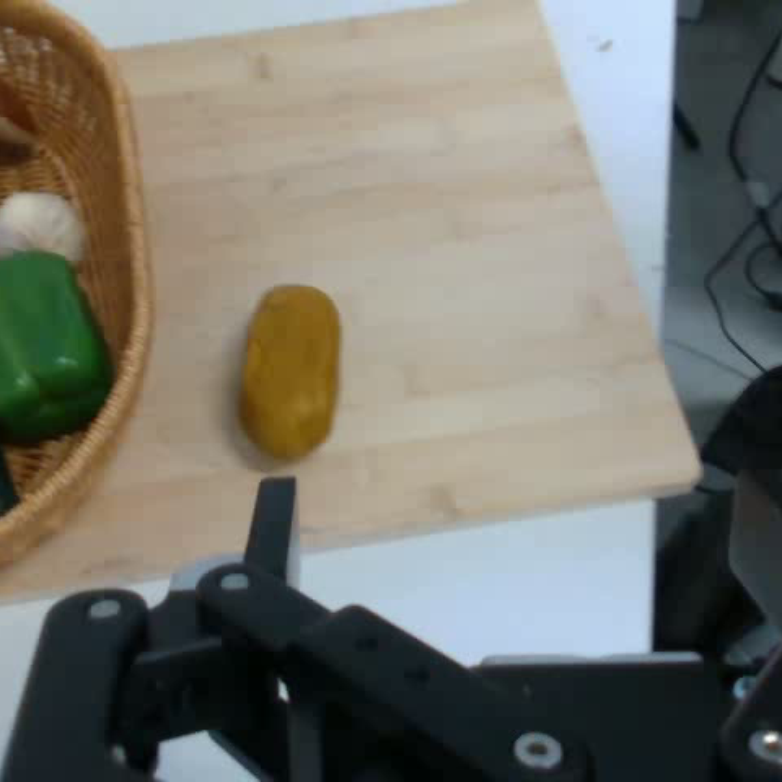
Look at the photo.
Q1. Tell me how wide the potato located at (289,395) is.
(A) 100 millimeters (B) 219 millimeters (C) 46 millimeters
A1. C

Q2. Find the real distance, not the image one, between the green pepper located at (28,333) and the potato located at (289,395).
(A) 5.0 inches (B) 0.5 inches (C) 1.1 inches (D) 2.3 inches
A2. A

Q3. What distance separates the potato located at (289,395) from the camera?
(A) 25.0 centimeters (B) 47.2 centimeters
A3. B

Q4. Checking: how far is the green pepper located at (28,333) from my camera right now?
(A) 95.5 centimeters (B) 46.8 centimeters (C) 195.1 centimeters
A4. B

